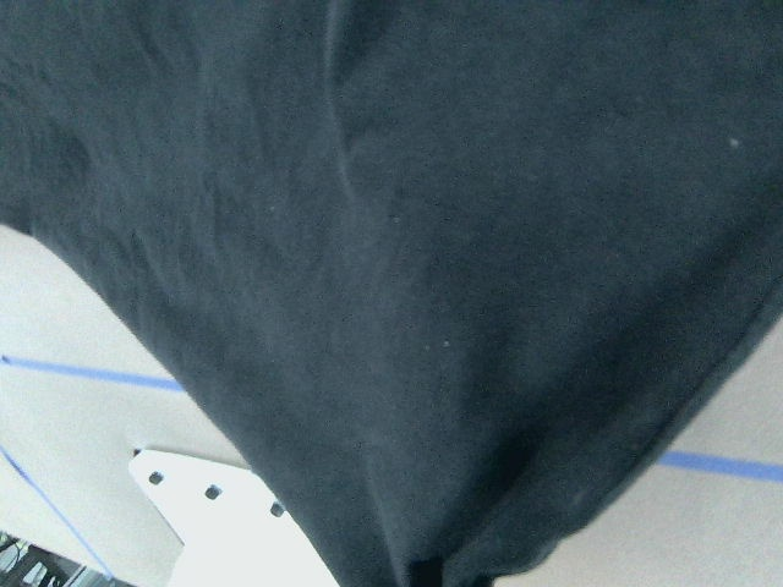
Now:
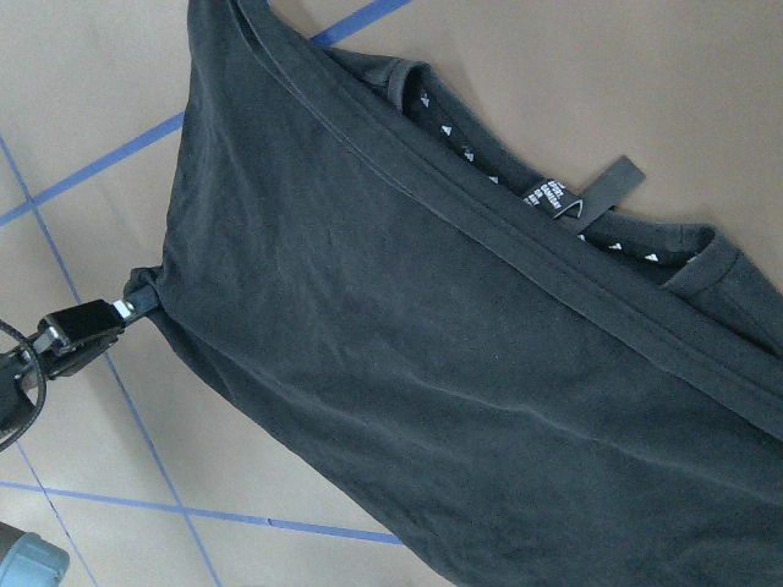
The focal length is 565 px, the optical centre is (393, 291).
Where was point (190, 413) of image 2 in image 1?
out of view
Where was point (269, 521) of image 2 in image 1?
[4, 358]
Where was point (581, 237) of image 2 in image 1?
out of view
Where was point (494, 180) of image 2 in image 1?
out of view
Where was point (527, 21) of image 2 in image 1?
out of view
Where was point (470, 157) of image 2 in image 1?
out of view
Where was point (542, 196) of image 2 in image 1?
out of view
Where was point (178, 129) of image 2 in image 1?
out of view
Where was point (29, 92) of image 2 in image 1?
out of view
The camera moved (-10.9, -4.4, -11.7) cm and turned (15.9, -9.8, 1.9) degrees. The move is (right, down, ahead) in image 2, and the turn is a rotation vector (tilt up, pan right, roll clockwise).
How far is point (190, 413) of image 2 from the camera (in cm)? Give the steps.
Match in image 1: out of view, so can't triangulate
Estimated depth ≈ 60.0 cm
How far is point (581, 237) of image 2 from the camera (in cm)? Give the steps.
Match in image 1: out of view, so can't triangulate
Estimated depth ≈ 31.0 cm
